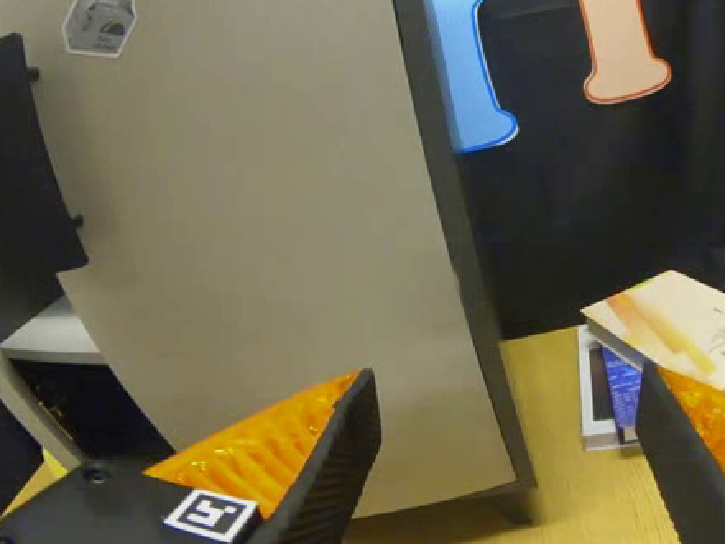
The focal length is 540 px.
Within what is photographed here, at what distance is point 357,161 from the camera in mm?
273

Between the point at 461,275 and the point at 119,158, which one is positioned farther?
the point at 461,275

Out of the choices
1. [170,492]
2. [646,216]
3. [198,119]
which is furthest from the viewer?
[646,216]

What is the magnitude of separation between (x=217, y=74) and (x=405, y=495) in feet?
1.215

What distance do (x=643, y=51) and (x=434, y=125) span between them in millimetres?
650

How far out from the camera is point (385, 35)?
244 millimetres

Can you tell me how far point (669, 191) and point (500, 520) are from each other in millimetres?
660

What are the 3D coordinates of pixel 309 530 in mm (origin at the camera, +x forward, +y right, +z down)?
(98, -15, 62)

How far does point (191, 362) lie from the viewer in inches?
12.27

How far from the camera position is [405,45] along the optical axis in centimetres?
24.8

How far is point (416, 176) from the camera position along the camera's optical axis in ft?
0.921

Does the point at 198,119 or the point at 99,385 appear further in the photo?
the point at 99,385

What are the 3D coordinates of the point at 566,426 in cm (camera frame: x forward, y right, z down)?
(61.1, 24.2, 23.6)

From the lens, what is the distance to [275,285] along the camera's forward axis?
0.976 ft

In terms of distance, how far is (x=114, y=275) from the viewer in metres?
0.280

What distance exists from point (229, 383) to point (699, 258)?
2.794 feet

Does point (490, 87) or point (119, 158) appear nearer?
point (119, 158)

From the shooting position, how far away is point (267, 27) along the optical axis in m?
0.236

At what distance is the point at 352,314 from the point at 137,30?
0.215 m

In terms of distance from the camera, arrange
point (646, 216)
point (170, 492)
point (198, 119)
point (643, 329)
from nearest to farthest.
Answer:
point (170, 492) < point (198, 119) < point (643, 329) < point (646, 216)

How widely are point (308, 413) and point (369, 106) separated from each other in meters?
0.187

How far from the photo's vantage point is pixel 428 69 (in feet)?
0.840

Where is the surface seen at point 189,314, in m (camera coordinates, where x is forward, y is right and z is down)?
(0.298, -0.103, 0.032)
